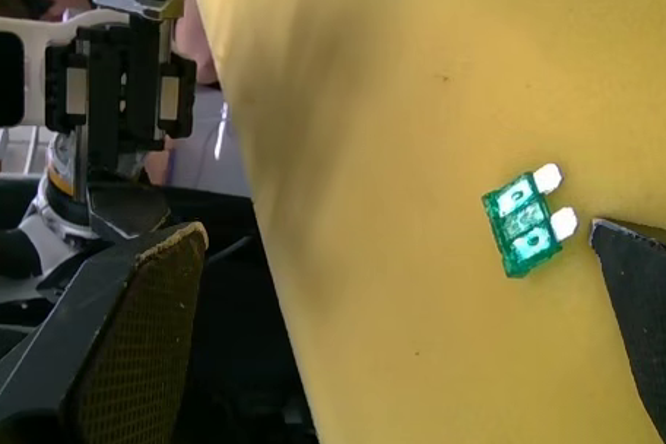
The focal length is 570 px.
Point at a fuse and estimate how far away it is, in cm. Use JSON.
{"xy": [529, 232], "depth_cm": 11.3}
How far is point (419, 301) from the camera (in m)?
0.145
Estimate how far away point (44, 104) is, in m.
0.227
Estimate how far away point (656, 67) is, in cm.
9.2
